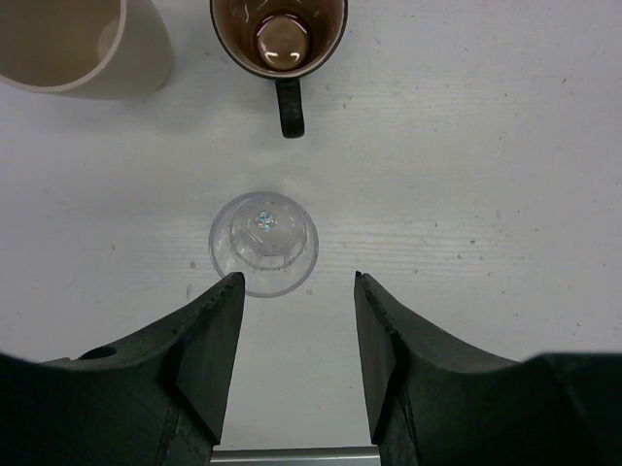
What's the range from the camera to the cream-beige mug at (78, 43)?
[A] 154 mm
[B] 233 mm
B
Depth of the dark brown mug at (279, 39) from the viewer?
[A] 68 mm
[B] 106 mm
[C] 165 mm
[D] 256 mm
D
What depth does the camera see the spot at pixel (413, 424) at?
[A] 66 mm
[B] 30 mm
A
Any idea how far the dark brown mug at (279, 39) is from the cream-beige mug at (78, 43)?
[A] 29 mm
[B] 126 mm
[C] 61 mm
B
How far does the spot at pixel (75, 237) lie from the point of view of this shot?
[A] 78 mm
[B] 284 mm
[C] 120 mm
[D] 184 mm
B
